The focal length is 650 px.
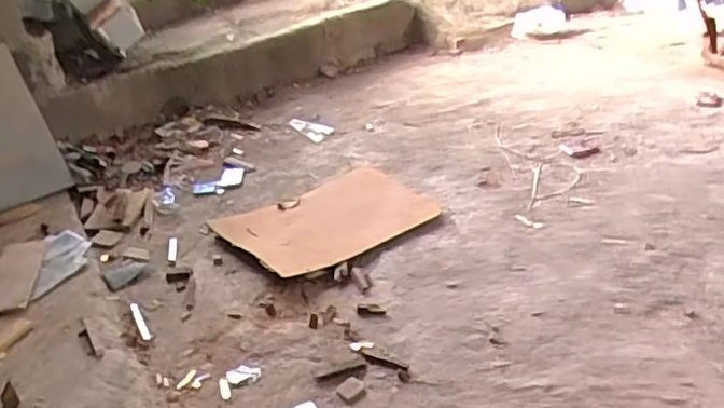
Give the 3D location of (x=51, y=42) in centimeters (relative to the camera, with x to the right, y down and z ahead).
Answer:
(-105.3, -54.6, 218.9)

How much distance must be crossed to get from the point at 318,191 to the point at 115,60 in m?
1.065

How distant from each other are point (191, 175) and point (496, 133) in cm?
104.6

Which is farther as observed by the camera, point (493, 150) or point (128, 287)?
point (493, 150)

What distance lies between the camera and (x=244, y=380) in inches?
52.42

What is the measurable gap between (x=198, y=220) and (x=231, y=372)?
0.627 metres

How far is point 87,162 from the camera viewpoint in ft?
6.887

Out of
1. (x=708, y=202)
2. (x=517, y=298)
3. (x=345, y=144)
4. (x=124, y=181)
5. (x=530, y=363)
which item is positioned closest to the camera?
(x=530, y=363)

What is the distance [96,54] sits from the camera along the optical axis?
244.0cm

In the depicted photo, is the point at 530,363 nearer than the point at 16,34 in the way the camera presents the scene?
Yes

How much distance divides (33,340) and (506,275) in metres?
1.095

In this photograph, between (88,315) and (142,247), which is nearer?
(88,315)

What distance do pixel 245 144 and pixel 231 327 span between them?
0.970 meters

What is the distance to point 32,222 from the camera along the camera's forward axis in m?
1.910

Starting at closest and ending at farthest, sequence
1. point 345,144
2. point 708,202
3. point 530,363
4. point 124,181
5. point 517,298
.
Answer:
point 530,363
point 517,298
point 708,202
point 124,181
point 345,144

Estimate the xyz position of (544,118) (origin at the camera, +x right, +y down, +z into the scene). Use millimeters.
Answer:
(648, -304, 2294)

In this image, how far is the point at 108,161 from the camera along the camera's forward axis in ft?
7.073

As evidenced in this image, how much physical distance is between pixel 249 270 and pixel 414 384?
562 mm

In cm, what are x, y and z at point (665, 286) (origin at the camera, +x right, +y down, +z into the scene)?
(69.1, 18.8, 147.3)

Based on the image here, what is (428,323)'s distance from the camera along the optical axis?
4.761 ft

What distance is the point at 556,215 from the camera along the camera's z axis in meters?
1.785

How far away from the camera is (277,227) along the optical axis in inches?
69.39

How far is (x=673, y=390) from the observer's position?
123.5 centimetres
